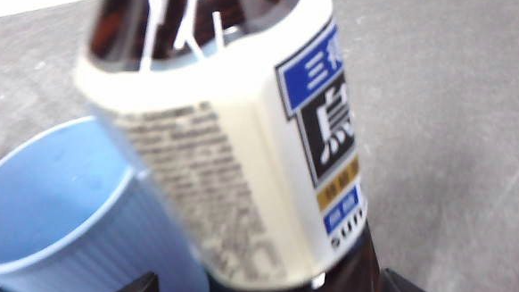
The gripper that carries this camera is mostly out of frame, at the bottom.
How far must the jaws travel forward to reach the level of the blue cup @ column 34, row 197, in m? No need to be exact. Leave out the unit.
0.08
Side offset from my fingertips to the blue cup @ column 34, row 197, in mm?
116 left
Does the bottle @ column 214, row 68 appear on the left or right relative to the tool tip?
left
